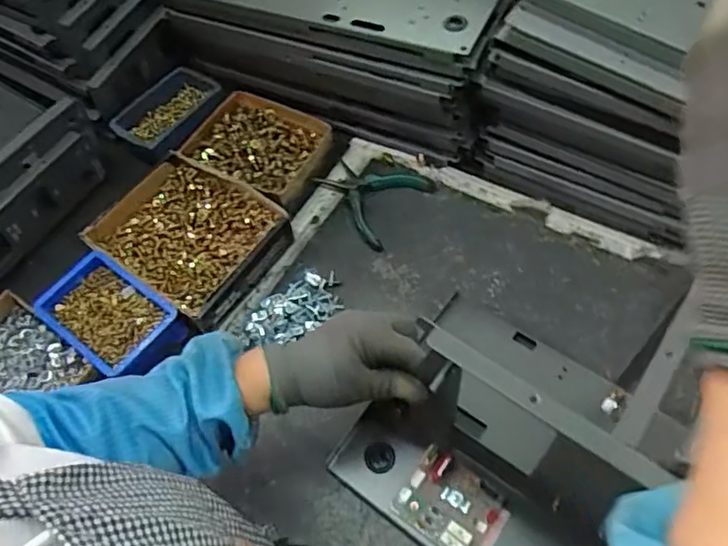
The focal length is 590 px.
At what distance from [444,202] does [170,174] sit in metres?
0.365

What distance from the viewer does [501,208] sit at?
74.1 centimetres

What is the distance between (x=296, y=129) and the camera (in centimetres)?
82.0

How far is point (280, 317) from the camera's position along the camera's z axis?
27.06 inches

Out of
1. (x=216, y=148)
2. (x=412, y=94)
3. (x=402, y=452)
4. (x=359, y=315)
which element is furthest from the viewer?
(x=216, y=148)

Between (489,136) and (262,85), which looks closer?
(489,136)

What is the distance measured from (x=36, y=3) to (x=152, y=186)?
10.84 inches

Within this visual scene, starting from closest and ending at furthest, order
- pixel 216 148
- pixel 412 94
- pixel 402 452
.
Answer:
pixel 402 452 < pixel 412 94 < pixel 216 148

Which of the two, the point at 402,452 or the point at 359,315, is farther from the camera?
the point at 402,452

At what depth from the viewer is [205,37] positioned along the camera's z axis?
79.0cm

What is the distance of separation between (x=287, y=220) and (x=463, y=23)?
300 millimetres

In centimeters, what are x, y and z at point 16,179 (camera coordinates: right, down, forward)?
(-42.8, -11.5, 72.4)

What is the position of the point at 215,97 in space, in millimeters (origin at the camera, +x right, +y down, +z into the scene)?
(-219, -258, 863)

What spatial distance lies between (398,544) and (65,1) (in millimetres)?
767

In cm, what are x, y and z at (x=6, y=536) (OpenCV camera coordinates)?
(-14.4, 10.7, 23.8)

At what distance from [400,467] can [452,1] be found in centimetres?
50.3

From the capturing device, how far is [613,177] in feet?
2.188

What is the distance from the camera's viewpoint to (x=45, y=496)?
0.266 metres

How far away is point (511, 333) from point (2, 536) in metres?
0.507

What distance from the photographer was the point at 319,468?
598 mm

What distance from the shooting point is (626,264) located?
68.2cm

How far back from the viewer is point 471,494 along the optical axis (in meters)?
0.546

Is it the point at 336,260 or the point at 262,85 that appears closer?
the point at 336,260
